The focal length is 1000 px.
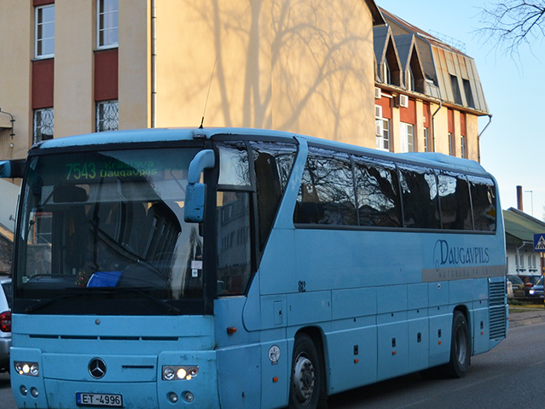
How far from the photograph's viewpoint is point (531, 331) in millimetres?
27678

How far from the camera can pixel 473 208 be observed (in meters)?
17.5

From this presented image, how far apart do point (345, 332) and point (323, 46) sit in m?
24.7

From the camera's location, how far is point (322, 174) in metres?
11.9

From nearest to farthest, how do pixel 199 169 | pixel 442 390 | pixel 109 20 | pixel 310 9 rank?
pixel 199 169 → pixel 442 390 → pixel 109 20 → pixel 310 9

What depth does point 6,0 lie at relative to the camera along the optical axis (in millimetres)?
28760

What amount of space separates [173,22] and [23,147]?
18.4ft

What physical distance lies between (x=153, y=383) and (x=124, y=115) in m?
18.1

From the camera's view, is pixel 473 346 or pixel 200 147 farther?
pixel 473 346

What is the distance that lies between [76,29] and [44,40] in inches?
52.4

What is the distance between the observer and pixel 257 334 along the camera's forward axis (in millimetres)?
10086

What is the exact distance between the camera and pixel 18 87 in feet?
93.0

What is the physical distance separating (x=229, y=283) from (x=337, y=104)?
27.8 metres

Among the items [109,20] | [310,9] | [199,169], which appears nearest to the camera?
[199,169]

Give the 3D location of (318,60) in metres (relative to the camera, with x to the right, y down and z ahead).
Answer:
(1.62, -5.07, 35.41)

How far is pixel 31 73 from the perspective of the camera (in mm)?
28340

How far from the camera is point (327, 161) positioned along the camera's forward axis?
39.8 feet

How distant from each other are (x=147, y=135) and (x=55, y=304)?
1.92m

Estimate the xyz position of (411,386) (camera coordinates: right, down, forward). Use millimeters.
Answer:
(2068, 2715, 15443)

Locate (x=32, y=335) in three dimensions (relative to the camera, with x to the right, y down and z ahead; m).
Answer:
(-2.40, 1.32, 10.00)

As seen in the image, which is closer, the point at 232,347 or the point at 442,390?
the point at 232,347

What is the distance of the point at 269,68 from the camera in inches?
1261

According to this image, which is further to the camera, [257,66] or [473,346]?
[257,66]
